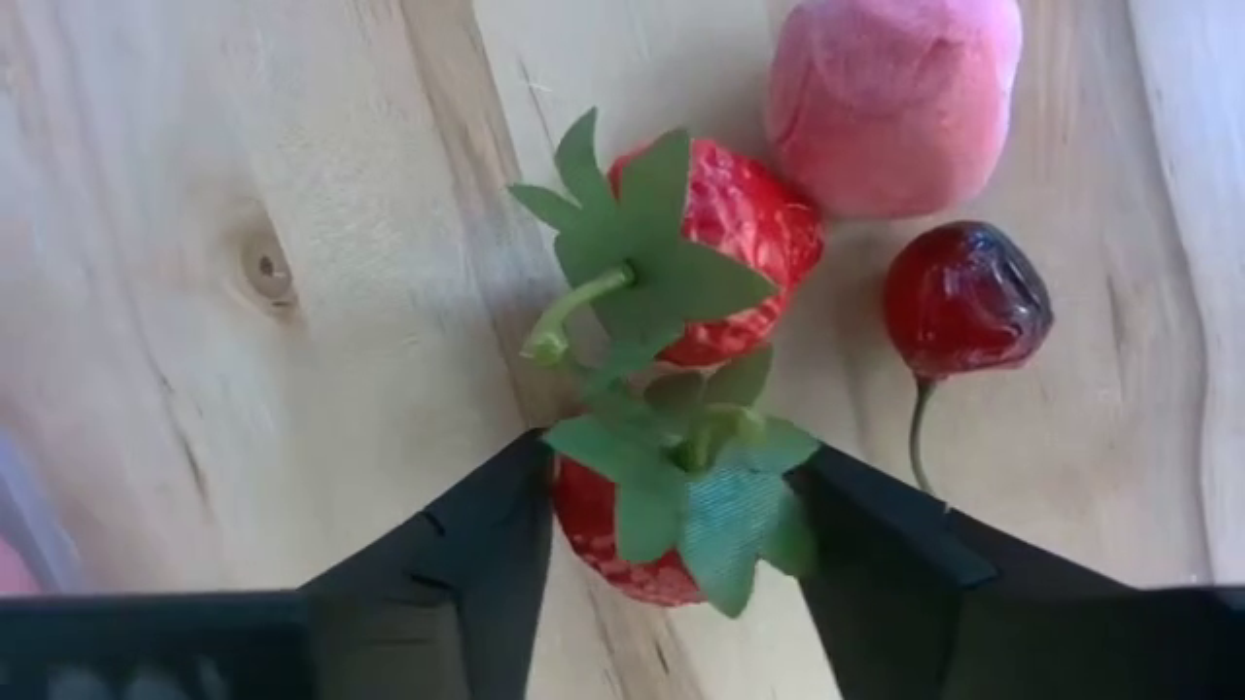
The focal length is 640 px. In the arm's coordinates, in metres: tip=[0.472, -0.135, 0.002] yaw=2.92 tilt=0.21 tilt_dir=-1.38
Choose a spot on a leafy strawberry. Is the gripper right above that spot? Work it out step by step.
Leafy strawberry: pixel (652, 510)
Going straight down, the gripper lands at: (680, 454)
Offset right in the image ~ -0.004 m
Offset up in the image ~ 0.002 m
Image right, in the arm's axes = (cos(yaw), sin(yaw)) = (cos(2.92), sin(2.92)) = (-0.976, 0.220)
Image up, in the arm's axes = (-sin(yaw), cos(yaw)) = (-0.220, -0.976)
Move = offset right * image right + offset up * image up = -0.004 * (-0.976, 0.220) + 0.002 * (-0.220, -0.976) = (0.003, -0.003) m
Goal = tip + move = (0.472, -0.135) + (0.003, -0.003) = (0.475, -0.138) m
Distance to move = sqrt(0.003**2 + (-0.003)**2) = 0.004 m
Lined up (within 0.02 m)? 0.004 < 0.02, so yes
